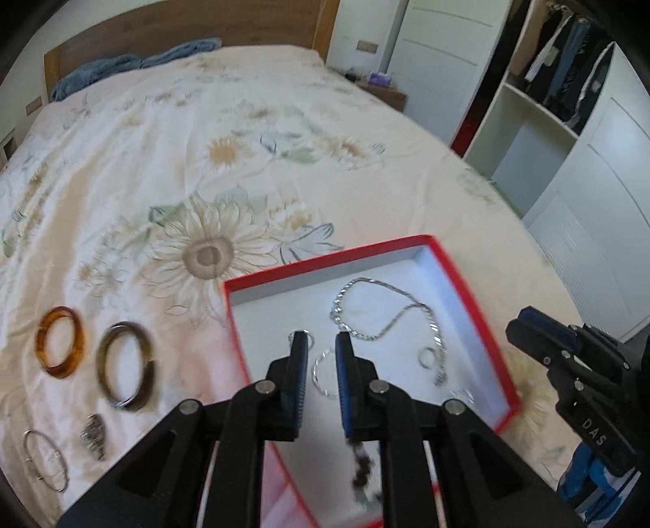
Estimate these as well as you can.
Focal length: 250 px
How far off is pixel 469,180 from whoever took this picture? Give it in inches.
roughly 16in
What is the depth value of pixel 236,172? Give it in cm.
roughly 29cm
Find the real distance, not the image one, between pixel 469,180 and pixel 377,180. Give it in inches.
roughly 9in
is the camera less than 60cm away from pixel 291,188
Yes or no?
yes
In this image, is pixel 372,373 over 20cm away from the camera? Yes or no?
no
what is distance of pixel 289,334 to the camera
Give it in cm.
roughly 19cm
